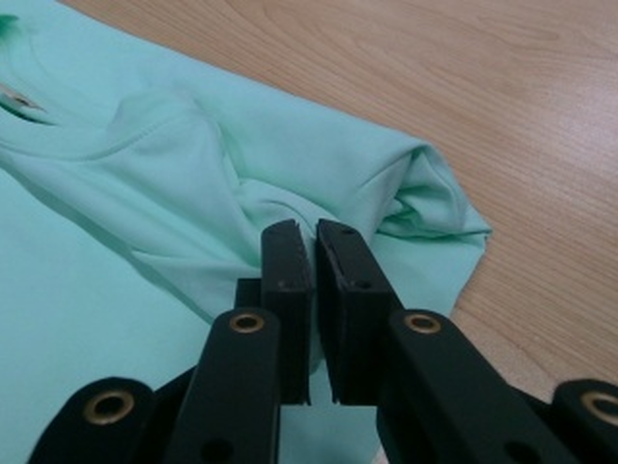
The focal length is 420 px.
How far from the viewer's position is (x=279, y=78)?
18.2 centimetres

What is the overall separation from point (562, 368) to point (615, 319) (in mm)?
23

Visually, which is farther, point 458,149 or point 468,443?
point 458,149

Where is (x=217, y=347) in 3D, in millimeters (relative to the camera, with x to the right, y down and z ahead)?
(-14, 18, 65)

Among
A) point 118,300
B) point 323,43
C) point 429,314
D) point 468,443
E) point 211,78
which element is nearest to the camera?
point 468,443

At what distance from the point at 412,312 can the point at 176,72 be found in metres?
0.154

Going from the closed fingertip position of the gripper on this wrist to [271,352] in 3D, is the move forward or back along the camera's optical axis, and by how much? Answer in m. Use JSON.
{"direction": "back", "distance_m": 0.049}

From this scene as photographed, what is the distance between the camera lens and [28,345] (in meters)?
0.099

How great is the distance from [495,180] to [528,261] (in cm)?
3.2

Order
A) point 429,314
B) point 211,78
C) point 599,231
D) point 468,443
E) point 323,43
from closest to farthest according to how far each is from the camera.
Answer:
point 468,443 < point 429,314 < point 599,231 < point 211,78 < point 323,43

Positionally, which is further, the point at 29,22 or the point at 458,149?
the point at 29,22

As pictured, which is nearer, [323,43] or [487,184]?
[487,184]

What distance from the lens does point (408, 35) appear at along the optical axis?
7.90 inches

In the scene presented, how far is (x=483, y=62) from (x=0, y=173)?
20.7 centimetres

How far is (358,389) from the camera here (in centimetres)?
8.0

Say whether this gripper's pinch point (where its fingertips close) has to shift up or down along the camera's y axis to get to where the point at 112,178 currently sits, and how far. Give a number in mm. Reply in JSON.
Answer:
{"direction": "up", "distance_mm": 25}

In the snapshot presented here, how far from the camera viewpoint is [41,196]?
0.485 ft

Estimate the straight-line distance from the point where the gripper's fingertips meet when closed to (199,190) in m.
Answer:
0.039

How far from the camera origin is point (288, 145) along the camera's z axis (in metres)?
0.153

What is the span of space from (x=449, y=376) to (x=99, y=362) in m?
0.078

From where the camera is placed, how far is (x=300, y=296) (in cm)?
7.9

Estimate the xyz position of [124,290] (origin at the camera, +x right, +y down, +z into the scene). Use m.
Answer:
(-0.053, 0.017, 0.116)

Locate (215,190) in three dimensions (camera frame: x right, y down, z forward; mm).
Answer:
(-29, -13, 126)

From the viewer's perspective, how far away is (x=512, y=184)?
0.503ft

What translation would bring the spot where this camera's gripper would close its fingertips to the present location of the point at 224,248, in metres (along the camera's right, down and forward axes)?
(-0.022, -0.002, 0.007)

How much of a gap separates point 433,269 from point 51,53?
0.202m

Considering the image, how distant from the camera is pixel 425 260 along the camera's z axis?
0.121m
